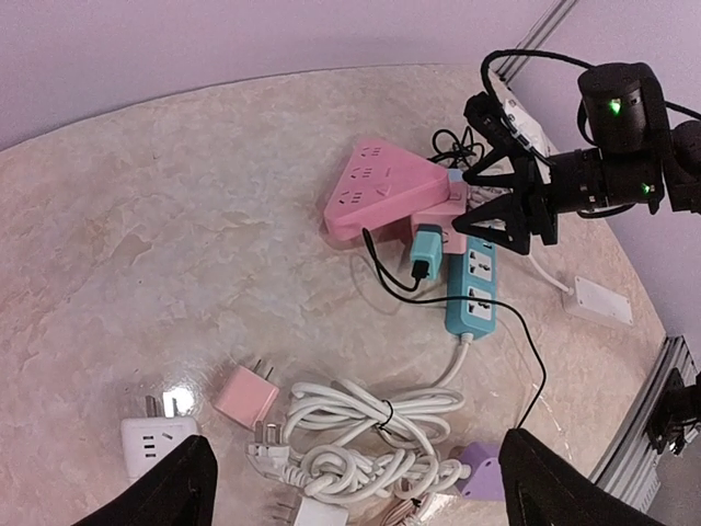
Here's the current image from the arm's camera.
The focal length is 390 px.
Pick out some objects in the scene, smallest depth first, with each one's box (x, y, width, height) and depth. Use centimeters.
1. white power adapter: [120, 397, 78, 86]; 22.4 cm
2. pink power adapter: [214, 361, 65, 70]; 29.1 cm
3. white coiled power cord: [248, 334, 224, 171]; 31.8 cm
4. pink charger block: [411, 181, 58, 73]; 38.9 cm
5. pink charger block: [324, 139, 126, 102]; 39.1 cm
6. blue power strip: [446, 237, 51, 103]; 42.9 cm
7. white power strip: [563, 276, 70, 53]; 50.5 cm
8. black cable: [428, 126, 57, 42]; 52.5 cm

